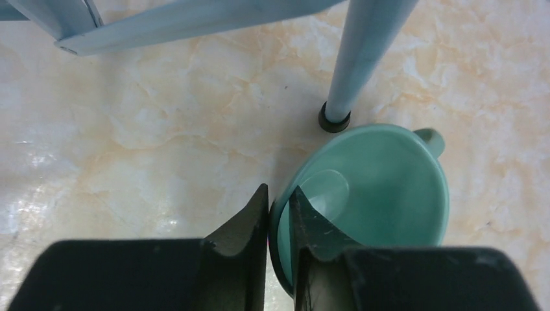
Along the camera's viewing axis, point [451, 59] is 217 mm out.
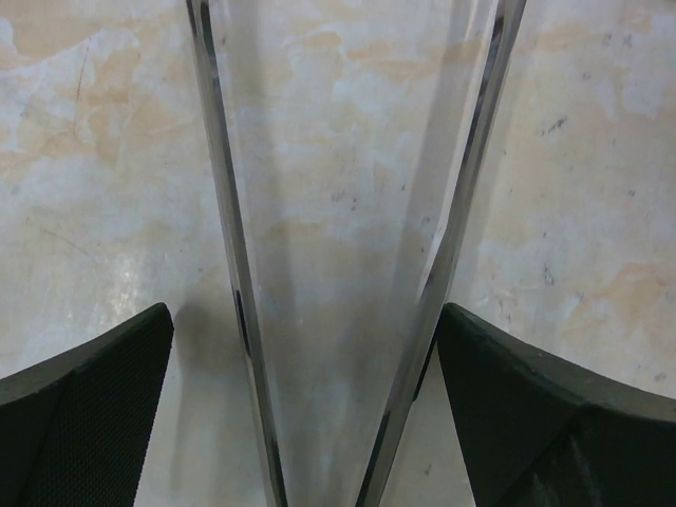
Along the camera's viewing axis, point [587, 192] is 162 mm out.
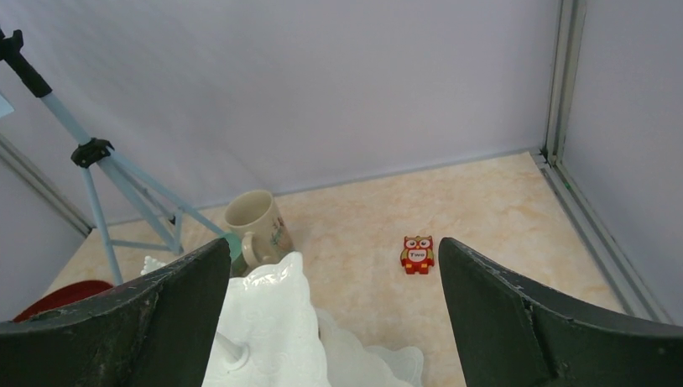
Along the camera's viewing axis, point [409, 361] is 480 mm out.
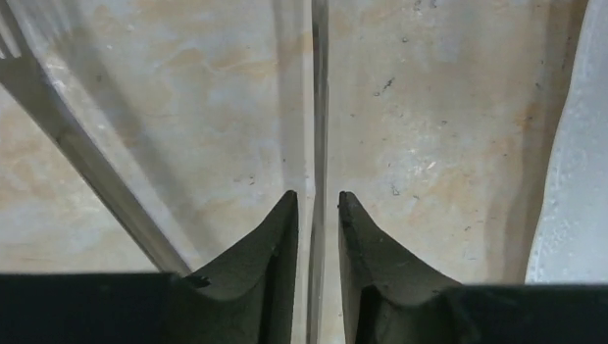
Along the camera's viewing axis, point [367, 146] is 197 mm out.
